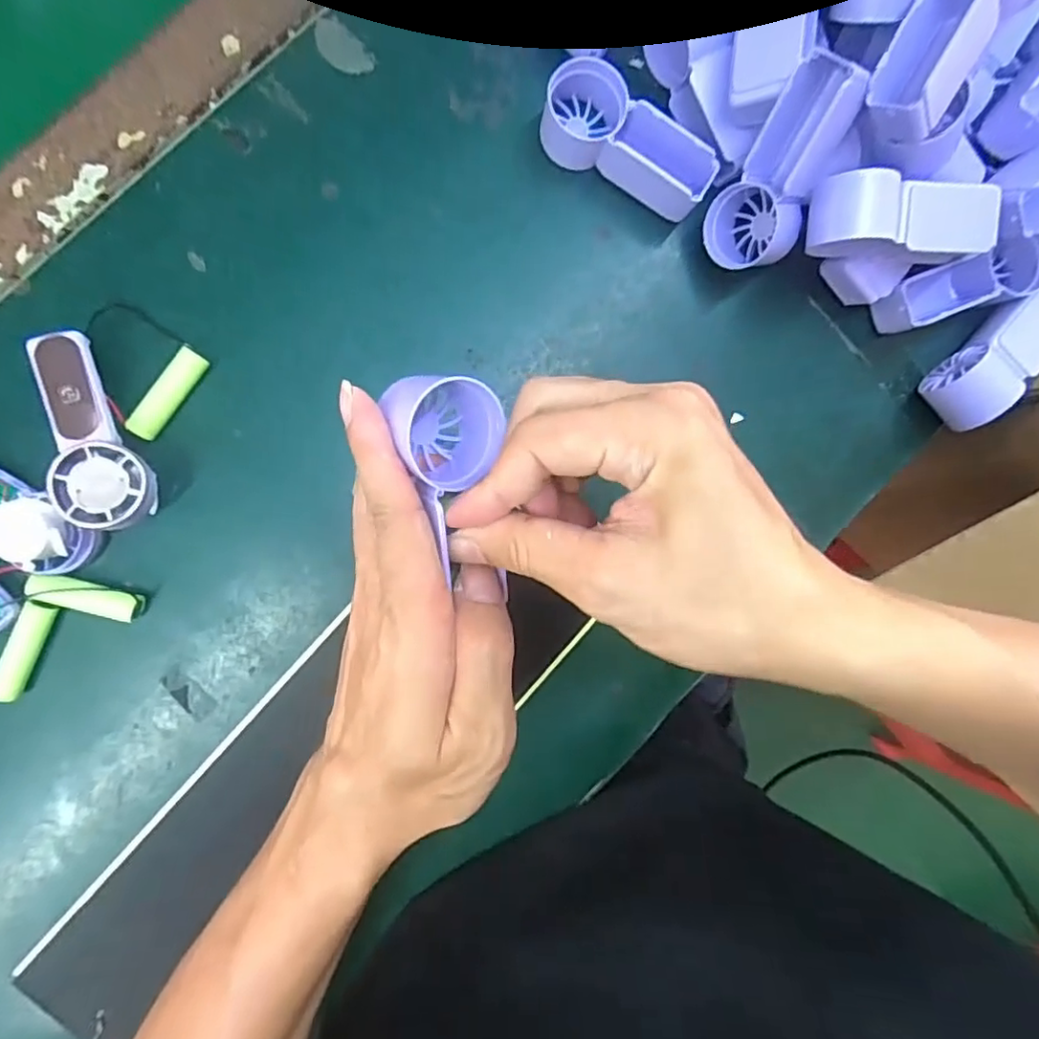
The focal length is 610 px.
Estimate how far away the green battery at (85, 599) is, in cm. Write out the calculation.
Endpoints: (25, 583), (144, 610)
Actual size ~ 6.1 cm
Size in the image = sqrt((144 - 25)**2 + (610 - 583)**2) = 122 px
Depth = focal length * actual size / size in the image = 610 * 6.1 / 122 = 30.5 cm
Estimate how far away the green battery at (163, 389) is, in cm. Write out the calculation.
Endpoints: (198, 353), (135, 436)
Actual size ~ 5.2 cm
Size in the image = sqrt((198 - 135)**2 + (436 - 353)**2) = 104 px
Depth = focal length * actual size / size in the image = 610 * 5.2 / 104 = 30.5 cm
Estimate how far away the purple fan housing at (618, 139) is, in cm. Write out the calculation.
Endpoints: (549, 77), (700, 203)
Actual size ~ 10.2 cm
Size in the image = sqrt((700 - 549)**2 + (203 - 77)**2) = 197 px
Depth = focal length * actual size / size in the image = 610 * 10.2 / 197 = 31.6 cm
